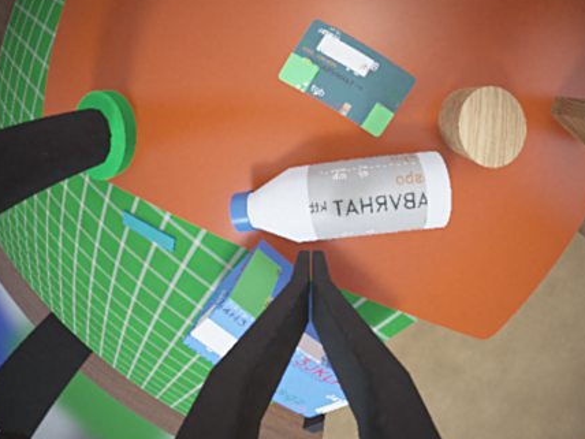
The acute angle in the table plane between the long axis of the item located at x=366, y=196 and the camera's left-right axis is 12°.
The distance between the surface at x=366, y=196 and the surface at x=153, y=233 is 217 mm.
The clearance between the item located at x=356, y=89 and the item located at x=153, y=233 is 180 mm.
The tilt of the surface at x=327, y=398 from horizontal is 0°.
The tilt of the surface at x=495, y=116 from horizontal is 0°.
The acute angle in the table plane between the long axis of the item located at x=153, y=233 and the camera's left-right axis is 23°.
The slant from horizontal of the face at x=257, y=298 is 90°.
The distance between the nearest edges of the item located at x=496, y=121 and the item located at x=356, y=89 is 25 mm.
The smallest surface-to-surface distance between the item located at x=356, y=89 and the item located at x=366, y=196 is 19 mm.
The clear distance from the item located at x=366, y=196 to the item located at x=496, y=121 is 15 mm.
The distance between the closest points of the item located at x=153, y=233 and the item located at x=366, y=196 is 94 mm.
